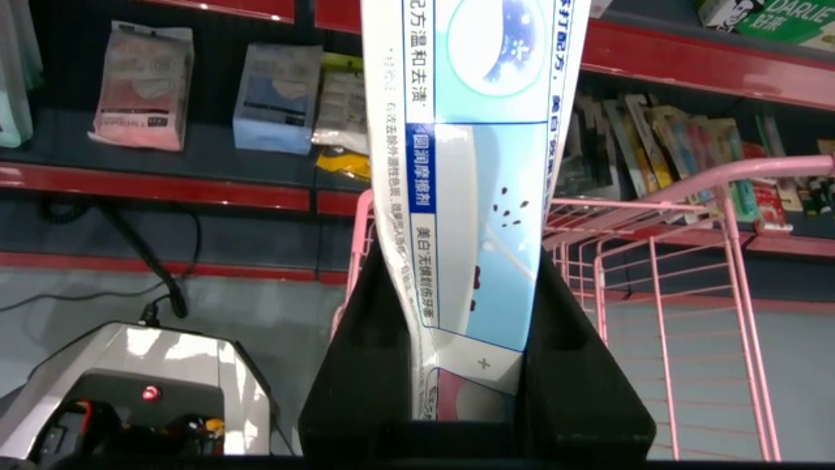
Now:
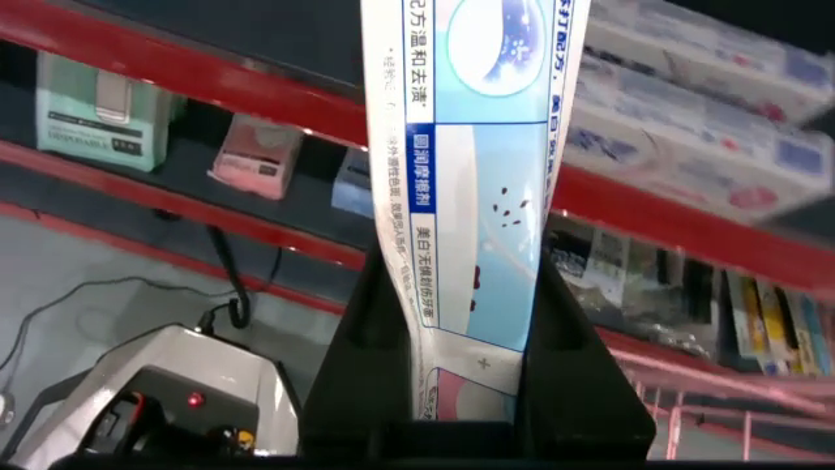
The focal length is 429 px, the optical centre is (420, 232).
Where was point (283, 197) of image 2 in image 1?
[183, 148]
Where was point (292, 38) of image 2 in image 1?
out of view
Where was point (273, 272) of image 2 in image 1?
[196, 252]
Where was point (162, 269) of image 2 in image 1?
[76, 281]
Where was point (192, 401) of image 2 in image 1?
[147, 395]
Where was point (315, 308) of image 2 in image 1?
[254, 279]
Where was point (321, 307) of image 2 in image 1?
[265, 276]
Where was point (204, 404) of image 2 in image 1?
[161, 396]
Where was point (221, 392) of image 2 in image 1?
[178, 381]
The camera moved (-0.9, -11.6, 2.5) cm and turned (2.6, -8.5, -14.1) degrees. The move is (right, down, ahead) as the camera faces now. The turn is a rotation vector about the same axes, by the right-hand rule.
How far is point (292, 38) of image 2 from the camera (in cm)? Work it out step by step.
In image 1: out of view, so can't triangulate
Estimated depth ~ 28.5 cm
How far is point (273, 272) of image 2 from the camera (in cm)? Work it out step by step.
In image 1: (196, 252)
Lens distortion: small
Without the rotation = (196, 252) rotated by (-2.6, 8.5, 14.1) degrees = (271, 225)
Parallax in y = 225 - 272 = -47 px
Pixels from centre = 225 - 232 = -7 px
Depth = (focal length * move down - pixels from centre * move ahead) / parallax = (429 * (-11.6) - (-7) * 2.5) / (-47) = (-4976.4 - (-17.5)) / (-47) = -4958.9 / (-47) = 105.5 cm
